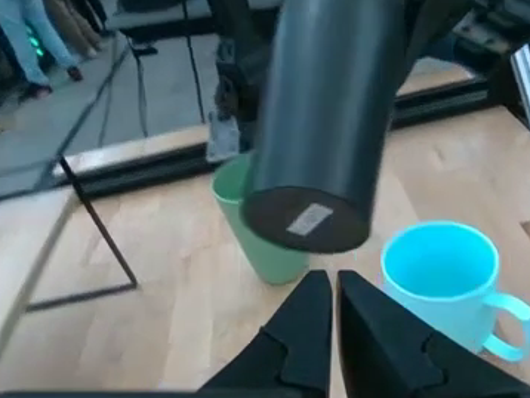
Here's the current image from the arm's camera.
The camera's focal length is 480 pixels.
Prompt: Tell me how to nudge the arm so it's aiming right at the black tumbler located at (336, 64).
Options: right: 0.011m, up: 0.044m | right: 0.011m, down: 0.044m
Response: right: 0.011m, up: 0.044m

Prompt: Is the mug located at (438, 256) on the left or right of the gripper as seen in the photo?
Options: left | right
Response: right

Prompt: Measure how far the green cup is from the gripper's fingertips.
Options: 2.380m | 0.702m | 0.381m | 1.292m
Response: 0.381m

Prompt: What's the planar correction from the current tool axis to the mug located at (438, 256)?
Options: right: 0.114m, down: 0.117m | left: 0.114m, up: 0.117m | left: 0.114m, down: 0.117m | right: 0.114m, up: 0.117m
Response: right: 0.114m, down: 0.117m

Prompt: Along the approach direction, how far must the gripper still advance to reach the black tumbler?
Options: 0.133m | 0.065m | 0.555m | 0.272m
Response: 0.133m

